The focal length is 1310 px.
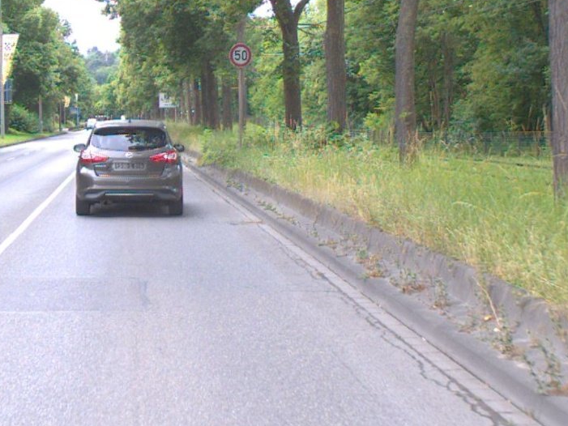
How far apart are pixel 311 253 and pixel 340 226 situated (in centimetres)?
97

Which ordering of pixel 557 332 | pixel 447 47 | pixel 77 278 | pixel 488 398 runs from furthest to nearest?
1. pixel 447 47
2. pixel 77 278
3. pixel 557 332
4. pixel 488 398

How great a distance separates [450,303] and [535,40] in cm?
5048

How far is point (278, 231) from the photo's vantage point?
1856 cm

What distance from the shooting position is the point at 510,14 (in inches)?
2162

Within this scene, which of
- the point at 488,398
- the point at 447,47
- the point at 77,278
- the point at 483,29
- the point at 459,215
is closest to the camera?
the point at 488,398

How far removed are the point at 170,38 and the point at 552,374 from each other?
198 ft

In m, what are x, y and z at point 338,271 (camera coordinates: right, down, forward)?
(0.54, 0.57, 13.57)

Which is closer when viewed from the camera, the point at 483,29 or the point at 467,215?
the point at 467,215

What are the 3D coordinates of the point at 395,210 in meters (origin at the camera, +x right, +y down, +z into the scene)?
(1.11, -0.02, 13.32)

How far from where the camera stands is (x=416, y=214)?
1270 cm

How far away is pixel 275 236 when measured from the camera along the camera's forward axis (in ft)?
58.1

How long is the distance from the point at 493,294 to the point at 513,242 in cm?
43

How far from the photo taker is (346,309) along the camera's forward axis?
11.0 m

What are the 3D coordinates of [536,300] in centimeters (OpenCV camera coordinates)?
(165, 54, 885)

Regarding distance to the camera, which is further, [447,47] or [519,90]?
[447,47]

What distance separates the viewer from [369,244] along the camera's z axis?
14326 mm

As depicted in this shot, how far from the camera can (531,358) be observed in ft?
26.3

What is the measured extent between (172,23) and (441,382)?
5571 centimetres

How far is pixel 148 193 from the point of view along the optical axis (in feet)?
66.6

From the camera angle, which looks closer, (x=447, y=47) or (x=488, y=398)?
(x=488, y=398)

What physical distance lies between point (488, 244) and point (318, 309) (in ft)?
5.06

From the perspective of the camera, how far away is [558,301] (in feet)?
27.9
